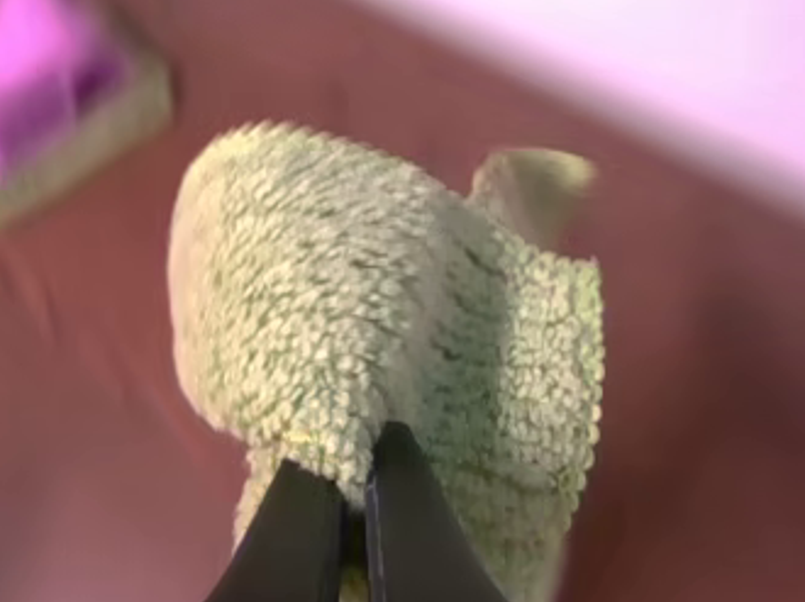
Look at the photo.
Question for the scene: gripper goes 5 cm ahead in its facing direction — is the cloth at (450, 354) still beyond it? Reply YES or NO.
NO
Which way is the cloth at (450, 354), left or right of the gripper jaws? Answer in a sentence.
With respect to the fingers, the cloth at (450, 354) is located on the right.
